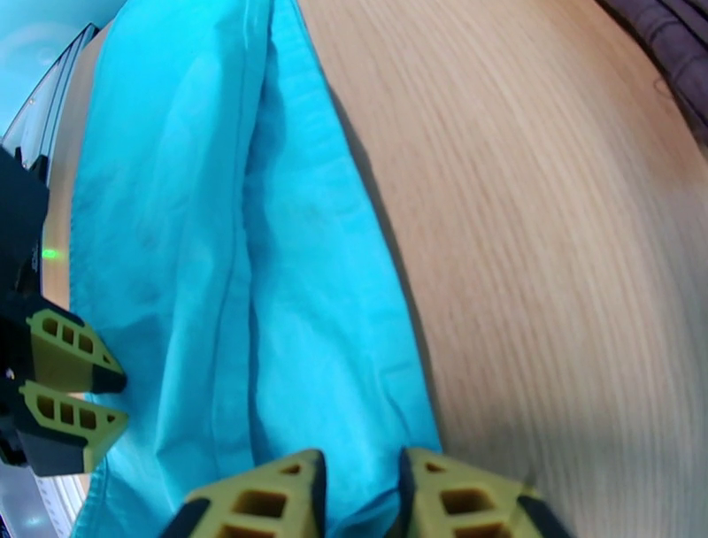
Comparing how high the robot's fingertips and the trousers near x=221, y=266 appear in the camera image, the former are lower.
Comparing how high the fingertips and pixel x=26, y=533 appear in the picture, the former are higher.
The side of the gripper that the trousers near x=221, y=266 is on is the left.
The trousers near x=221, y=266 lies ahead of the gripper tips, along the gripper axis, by 0.064 meters.
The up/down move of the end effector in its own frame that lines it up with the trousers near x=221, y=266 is 0.027 meters up.
